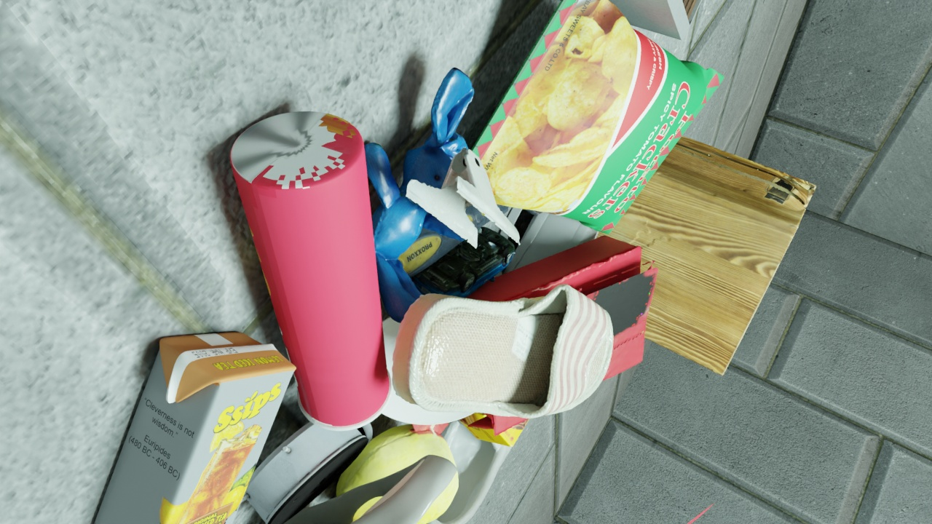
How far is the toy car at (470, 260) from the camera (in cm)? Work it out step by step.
Edges: (425, 293), (506, 236)
Real size ≈ 9.1 cm
Apparent size = √((506 − 425)² + (293 − 236)²) = 99 px
Focal length ≈ 670 px
Depth = focal length × real size ÷ apparent size = 670 × 9.1 ÷ 99 = 61.6 cm
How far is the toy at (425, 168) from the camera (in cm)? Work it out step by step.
Edges: (457, 69), (398, 321)
Real size ≈ 18.8 cm
Apparent size = √((457 − 398)² + (321 − 69)²) = 259 px
Depth = focal length × real size ÷ apparent size = 670 × 18.8 ÷ 259 = 48.6 cm
